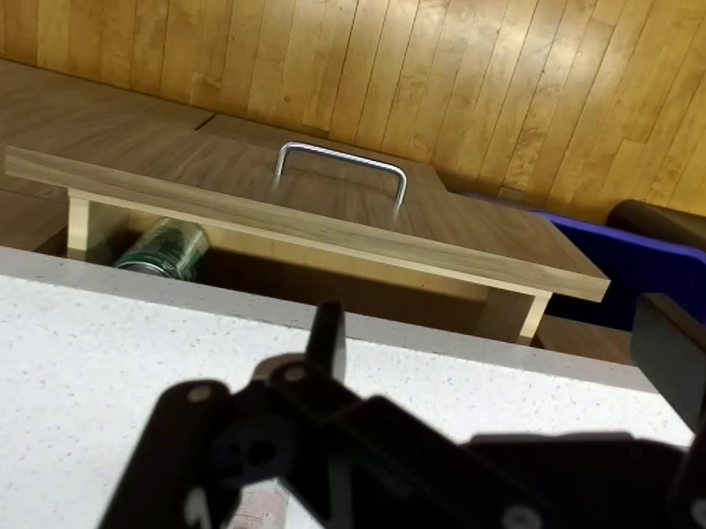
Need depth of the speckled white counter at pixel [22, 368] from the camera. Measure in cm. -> Around 36.4 centimeters
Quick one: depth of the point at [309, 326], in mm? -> Around 364 millimeters
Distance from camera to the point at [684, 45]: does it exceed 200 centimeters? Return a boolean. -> False
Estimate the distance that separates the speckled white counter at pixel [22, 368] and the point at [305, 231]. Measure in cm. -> Around 20.3 centimeters
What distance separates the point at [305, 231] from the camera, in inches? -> Around 15.1 inches
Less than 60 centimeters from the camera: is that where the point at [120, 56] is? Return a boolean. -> False
